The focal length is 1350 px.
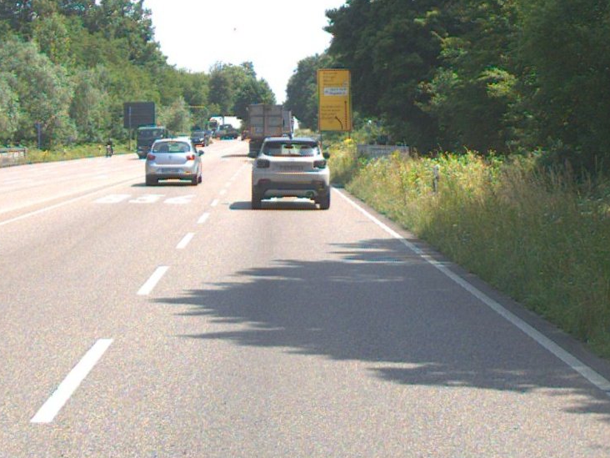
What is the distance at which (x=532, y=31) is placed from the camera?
128 ft

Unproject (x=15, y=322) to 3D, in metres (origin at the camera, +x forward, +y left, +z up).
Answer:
(11.68, 2.50, -0.77)

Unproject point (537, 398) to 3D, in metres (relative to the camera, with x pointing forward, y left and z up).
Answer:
(8.33, -1.42, -0.98)

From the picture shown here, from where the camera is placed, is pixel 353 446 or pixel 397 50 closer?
pixel 353 446

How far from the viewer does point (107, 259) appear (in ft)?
59.0

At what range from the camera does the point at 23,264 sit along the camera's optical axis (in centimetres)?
1721

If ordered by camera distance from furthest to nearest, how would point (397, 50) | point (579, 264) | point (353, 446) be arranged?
point (397, 50) > point (579, 264) > point (353, 446)

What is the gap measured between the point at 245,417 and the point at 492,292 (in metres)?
6.83

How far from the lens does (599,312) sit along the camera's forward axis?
33.5 ft

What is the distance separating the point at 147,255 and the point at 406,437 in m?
11.8

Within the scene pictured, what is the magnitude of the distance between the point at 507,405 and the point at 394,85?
71.6 m

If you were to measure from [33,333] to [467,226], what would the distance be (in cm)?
850

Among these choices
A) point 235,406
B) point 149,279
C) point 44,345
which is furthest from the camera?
point 149,279

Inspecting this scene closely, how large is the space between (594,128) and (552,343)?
1324 inches

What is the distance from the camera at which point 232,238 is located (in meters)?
22.1

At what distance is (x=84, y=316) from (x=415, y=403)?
184 inches

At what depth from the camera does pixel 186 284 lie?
1493 cm

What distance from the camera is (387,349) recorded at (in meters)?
10.2

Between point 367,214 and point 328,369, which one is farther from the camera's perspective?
point 367,214

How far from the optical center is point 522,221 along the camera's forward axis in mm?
15660

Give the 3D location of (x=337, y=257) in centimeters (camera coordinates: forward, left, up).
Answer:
(1856, -44, -36)

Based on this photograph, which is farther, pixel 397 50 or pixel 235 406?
pixel 397 50

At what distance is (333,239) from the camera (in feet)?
70.6
